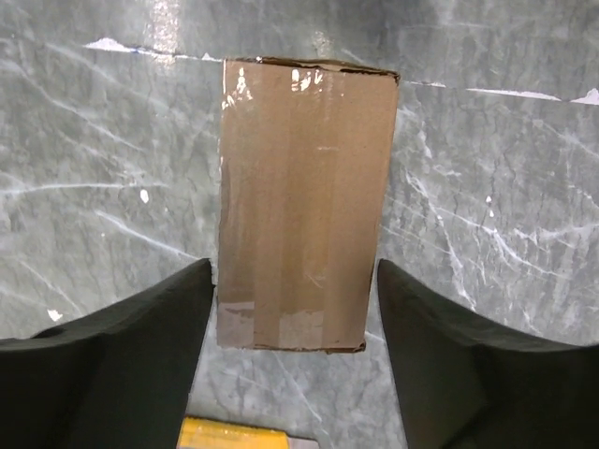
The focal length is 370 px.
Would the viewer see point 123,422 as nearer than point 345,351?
Yes

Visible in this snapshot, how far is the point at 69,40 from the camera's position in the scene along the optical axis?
0.673 feet

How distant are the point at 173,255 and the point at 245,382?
0.110 m

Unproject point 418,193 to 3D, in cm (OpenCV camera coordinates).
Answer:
(7.5, -1.9, 24.5)

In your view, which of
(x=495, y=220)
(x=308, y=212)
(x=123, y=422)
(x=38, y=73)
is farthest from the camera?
(x=495, y=220)

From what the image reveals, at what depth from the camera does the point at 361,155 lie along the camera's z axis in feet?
0.427

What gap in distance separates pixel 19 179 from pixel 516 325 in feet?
1.172

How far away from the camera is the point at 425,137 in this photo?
0.235 metres

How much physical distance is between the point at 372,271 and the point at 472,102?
0.152 metres

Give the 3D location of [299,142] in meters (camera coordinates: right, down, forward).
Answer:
(-0.002, -0.027, 0.126)

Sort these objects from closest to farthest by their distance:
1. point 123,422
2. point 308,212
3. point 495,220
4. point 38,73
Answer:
point 123,422 < point 308,212 < point 38,73 < point 495,220

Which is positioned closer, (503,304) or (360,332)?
(360,332)

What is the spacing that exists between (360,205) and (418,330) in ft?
0.184

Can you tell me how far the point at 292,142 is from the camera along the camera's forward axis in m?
0.126

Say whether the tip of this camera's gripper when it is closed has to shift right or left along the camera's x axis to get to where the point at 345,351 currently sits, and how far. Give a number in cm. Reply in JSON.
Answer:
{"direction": "right", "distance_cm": 2.2}

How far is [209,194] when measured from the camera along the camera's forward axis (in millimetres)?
234

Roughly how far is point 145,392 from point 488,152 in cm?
23.7

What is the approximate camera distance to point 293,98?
0.122 metres

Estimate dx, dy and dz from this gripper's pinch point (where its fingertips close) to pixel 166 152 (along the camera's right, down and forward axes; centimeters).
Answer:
(-8.1, -6.2, 7.6)

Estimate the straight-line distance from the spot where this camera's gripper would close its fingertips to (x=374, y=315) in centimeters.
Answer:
13.9

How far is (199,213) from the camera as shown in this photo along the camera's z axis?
9.33 inches

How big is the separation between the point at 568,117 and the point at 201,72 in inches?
9.27

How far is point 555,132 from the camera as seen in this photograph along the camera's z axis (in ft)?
0.789

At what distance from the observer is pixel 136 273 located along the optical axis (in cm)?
24.5

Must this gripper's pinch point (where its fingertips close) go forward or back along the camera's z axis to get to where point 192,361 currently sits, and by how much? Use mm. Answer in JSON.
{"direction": "back", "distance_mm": 31}

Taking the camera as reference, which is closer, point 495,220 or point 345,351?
point 345,351

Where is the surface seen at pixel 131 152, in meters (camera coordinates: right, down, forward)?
(-0.107, -0.043, 0.224)
